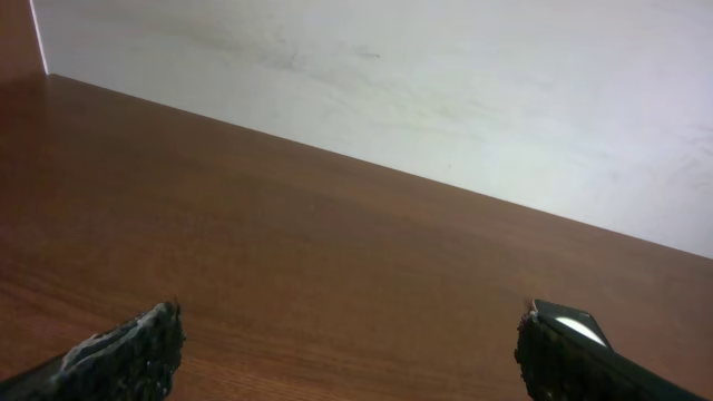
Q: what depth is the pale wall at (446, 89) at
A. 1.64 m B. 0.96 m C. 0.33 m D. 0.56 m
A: D
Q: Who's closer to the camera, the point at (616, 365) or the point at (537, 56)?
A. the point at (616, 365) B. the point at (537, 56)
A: A
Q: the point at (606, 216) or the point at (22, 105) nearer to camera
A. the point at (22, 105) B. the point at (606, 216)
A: A
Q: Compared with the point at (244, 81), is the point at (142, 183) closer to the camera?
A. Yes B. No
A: A
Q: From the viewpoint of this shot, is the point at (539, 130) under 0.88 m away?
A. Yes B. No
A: A
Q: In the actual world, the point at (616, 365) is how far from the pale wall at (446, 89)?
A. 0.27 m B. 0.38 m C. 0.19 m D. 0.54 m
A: D
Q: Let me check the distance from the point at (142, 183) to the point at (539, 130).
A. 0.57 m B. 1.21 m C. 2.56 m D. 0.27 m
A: A
